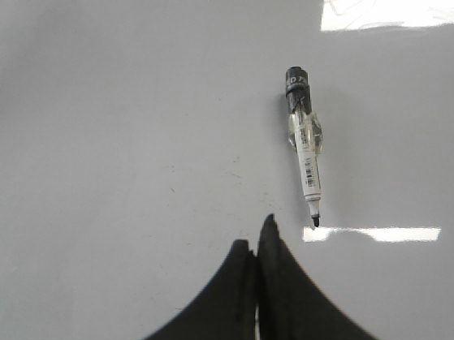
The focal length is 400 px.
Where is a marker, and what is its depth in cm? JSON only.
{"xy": [304, 146], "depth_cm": 33.0}
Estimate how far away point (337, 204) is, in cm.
34.0
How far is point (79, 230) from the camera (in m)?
0.35
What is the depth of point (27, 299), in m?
0.34
